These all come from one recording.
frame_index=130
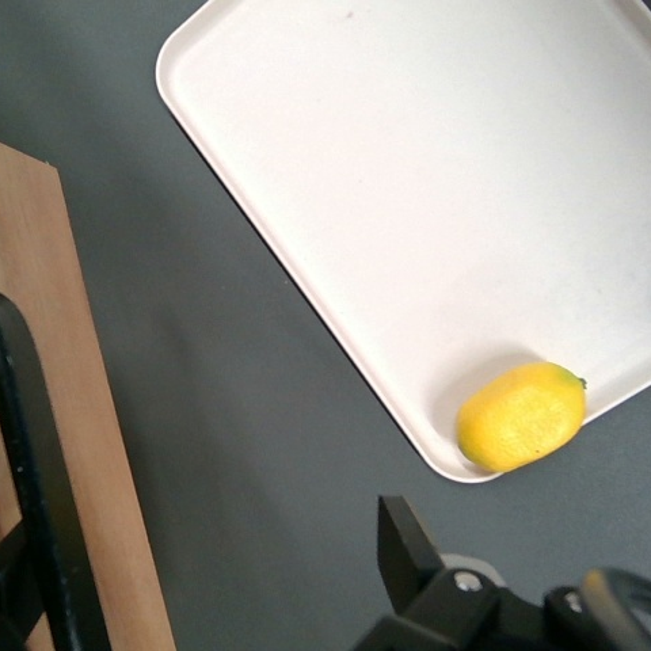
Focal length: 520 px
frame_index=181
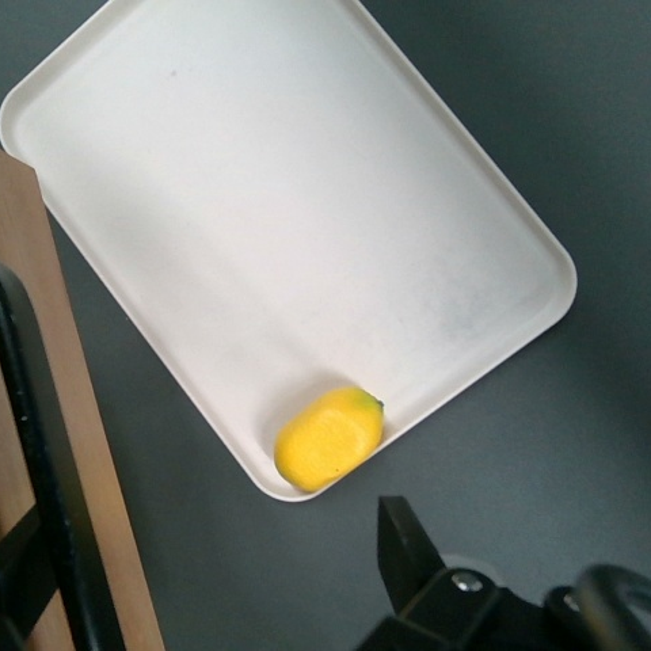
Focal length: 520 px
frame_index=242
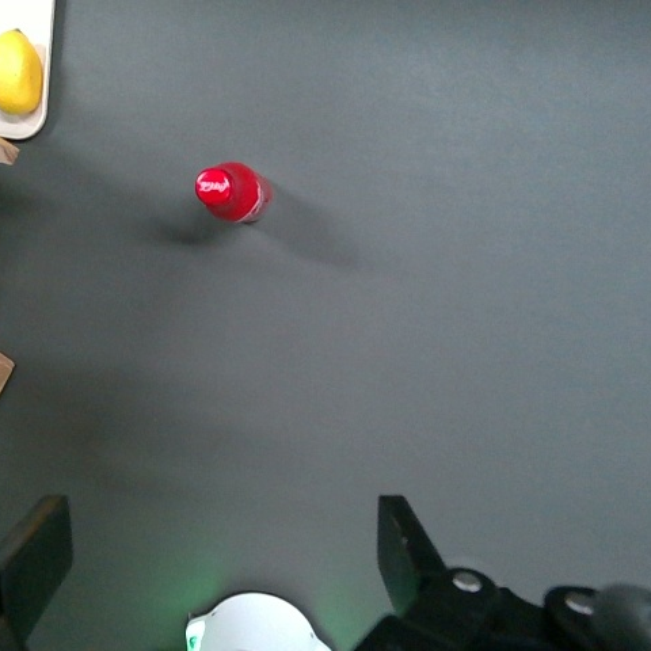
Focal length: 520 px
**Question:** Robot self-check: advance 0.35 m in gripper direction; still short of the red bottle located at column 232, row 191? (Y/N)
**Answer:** N

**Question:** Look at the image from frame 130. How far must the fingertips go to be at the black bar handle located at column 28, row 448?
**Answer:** 0.063 m

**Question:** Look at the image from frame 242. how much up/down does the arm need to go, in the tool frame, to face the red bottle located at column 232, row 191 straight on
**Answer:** up 0.122 m

